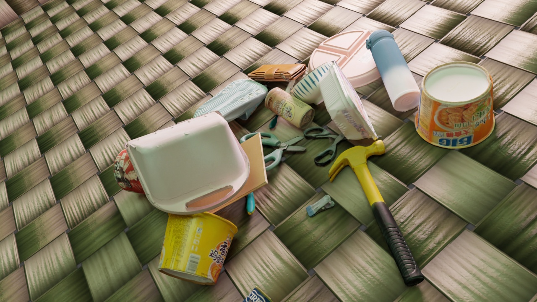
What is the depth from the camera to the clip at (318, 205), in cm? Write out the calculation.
Opposite edges: (307, 213), (332, 200)
Physical size across the view ~ 5.6 cm
Size in pixels = sqrt((332 - 307)**2 + (213 - 200)**2) = 28 px
Focal length ~ 380 px
Depth = focal length * physical size / size in pixels = 380 * 5.6 / 28 = 76.0 cm
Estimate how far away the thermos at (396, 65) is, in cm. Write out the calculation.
Opposite edges: (376, 30), (412, 109)
Physical size across the view ~ 20.0 cm
Size in pixels = sqrt((412 - 376)**2 + (109 - 30)**2) = 87 px
Depth = focal length * physical size / size in pixels = 380 * 20.0 / 87 = 87.4 cm
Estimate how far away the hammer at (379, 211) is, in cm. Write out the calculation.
Opposite edges: (367, 145), (409, 286)
Physical size across the view ~ 27.0 cm
Size in pixels = sqrt((409 - 367)**2 + (286 - 145)**2) = 147 px
Depth = focal length * physical size / size in pixels = 380 * 27.0 / 147 = 69.8 cm
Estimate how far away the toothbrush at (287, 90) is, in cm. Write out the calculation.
Opposite edges: (293, 80), (270, 129)
Physical size across the view ~ 14.0 cm
Size in pixels = sqrt((293 - 270)**2 + (129 - 80)**2) = 54 px
Depth = focal length * physical size / size in pixels = 380 * 14.0 / 54 = 98.5 cm
